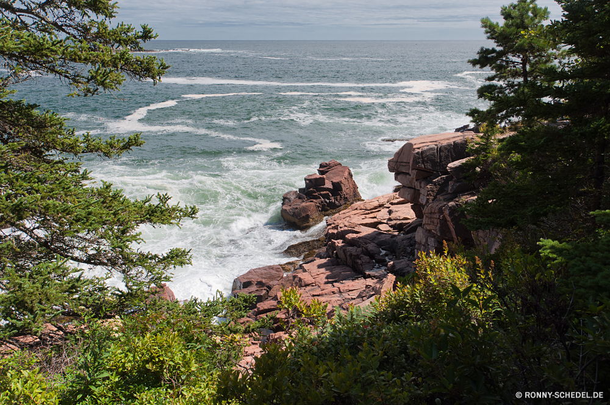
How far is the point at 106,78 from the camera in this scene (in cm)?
682

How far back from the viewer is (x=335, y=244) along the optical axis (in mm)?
16531

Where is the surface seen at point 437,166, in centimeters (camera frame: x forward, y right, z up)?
(1478, 552, 149)

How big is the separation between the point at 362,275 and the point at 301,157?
20391 mm

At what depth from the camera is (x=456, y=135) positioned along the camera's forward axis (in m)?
15.4

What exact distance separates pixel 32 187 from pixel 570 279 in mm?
7863

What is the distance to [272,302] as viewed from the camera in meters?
12.9

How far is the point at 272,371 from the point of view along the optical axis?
158 inches

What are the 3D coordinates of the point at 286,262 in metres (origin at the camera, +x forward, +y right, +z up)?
(17.69, -0.93, -2.99)

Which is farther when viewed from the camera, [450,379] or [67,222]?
[67,222]

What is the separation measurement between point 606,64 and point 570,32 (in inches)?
37.8

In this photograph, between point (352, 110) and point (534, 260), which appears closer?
point (534, 260)

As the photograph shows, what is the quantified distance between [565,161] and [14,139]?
37.6 ft

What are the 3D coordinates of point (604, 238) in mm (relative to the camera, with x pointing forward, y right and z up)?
(4781, 4029, -481)

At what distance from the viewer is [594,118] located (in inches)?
253

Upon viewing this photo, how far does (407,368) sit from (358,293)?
24.8 feet

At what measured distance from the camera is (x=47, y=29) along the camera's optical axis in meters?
7.27

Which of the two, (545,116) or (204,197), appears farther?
(204,197)

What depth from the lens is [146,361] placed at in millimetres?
4871

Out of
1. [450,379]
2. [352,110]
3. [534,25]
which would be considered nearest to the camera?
[450,379]

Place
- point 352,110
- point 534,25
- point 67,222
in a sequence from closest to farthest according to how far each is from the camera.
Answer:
point 67,222, point 534,25, point 352,110

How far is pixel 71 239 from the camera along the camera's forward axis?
6.71 metres

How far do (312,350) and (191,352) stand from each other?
1.95m
